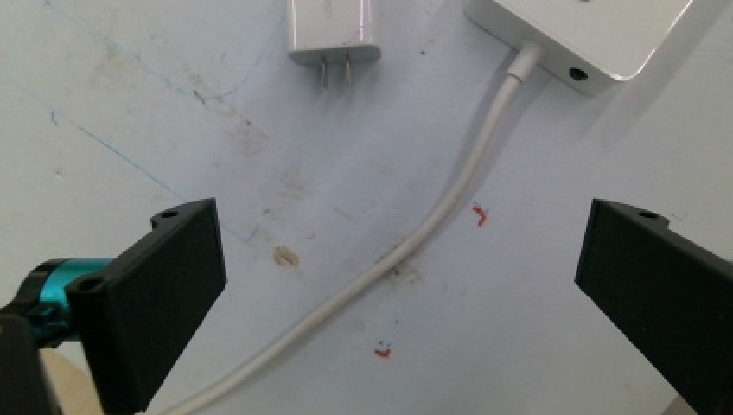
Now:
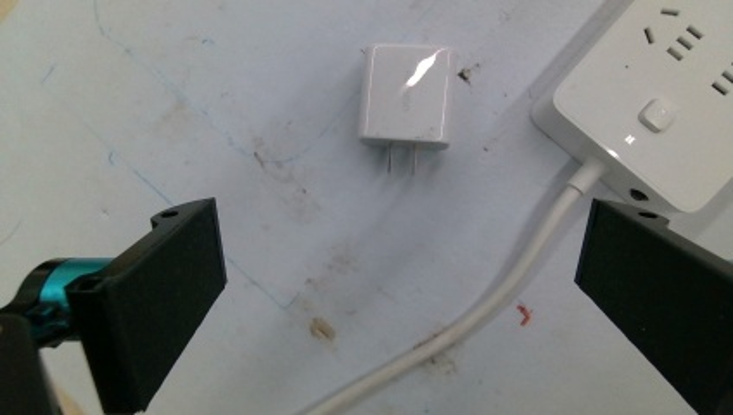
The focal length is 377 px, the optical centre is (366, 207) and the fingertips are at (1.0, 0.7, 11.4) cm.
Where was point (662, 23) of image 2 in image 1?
out of view
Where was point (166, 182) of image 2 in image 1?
[112, 134]
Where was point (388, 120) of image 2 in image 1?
[313, 30]
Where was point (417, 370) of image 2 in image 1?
[382, 283]
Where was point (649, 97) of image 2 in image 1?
out of view
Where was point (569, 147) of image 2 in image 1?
[506, 37]
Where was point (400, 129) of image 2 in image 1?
[326, 38]
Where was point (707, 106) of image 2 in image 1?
out of view
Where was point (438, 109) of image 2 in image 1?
[357, 8]
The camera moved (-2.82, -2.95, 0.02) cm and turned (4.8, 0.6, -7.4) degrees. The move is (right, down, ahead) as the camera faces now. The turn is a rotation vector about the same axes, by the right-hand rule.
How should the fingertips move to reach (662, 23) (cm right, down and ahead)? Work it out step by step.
Same point in image 1: out of view, so can't triangulate
Depth: about 17.4 cm
Right of the camera: about 13.8 cm
Down from the camera: about -8.6 cm
From the fingertips = (right, down, depth) - fingertips = (13.8, -8.6, 17.4) - (1.0, 0.7, 11.4) = (12.8, -9.3, 6.0) cm
If I closed now, would that point be between the fingertips? no
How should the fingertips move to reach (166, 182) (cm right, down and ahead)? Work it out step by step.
Same point in image 1: (112, 134)
Lens distortion: small
Corrected for the turn = (112, 134) rotated by (-4.8, -0.6, 7.4) degrees = (120, 134)
Disparity in y = 134 - 182 = -48 px
Pixels from centre = 134 - 207 = -73 px
Depth = (focal length * move down - pixels from centre * move ahead) / disparity = (377 * (-2.95) - (-73) * 0.02) / (-48) = (-1112.15 - (-1.46)) / (-48) = -1110.69 / (-48) = 23.1 cm
Right of the camera: about -12.4 cm
Down from the camera: about -1.6 cm
From the fingertips = (right, down, depth) - fingertips = (-12.4, -1.6, 23.1) - (1.0, 0.7, 11.4) = (-13.4, -2.3, 11.7) cm
If I closed now, would that point be between the fingertips? no
